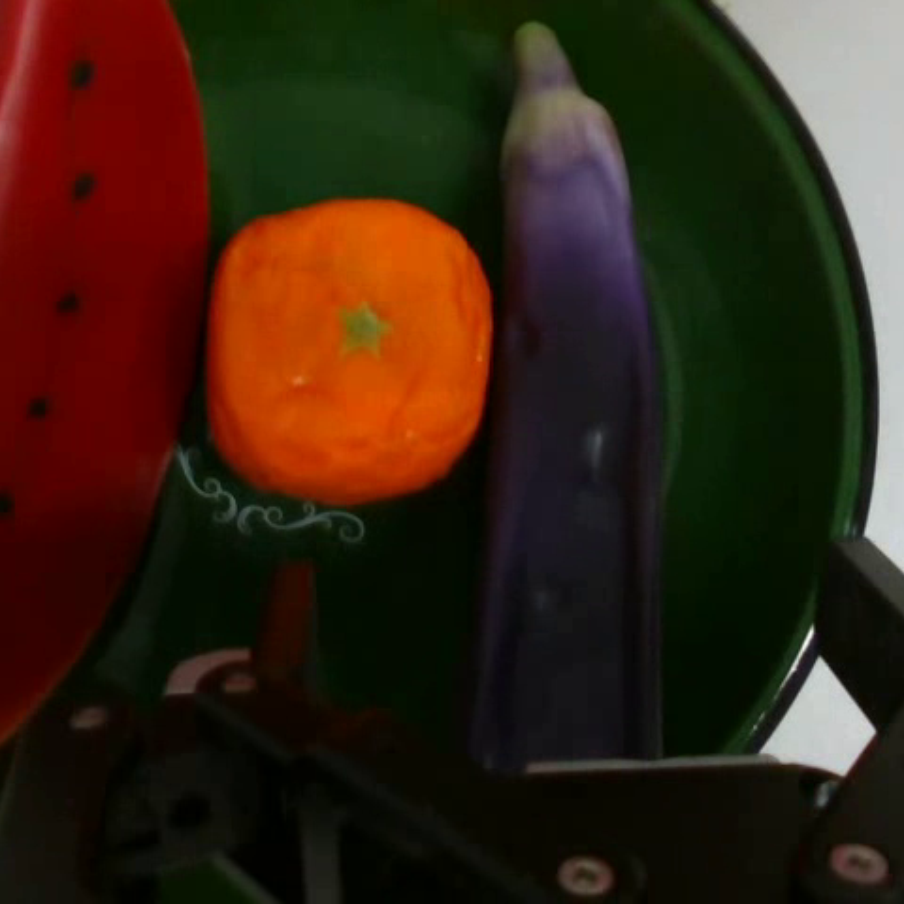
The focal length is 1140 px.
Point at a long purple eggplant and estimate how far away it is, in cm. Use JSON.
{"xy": [571, 601], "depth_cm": 19.7}
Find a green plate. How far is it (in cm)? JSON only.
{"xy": [332, 95], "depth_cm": 24.7}
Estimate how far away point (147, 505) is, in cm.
23.4
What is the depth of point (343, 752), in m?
0.114
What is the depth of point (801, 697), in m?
0.258
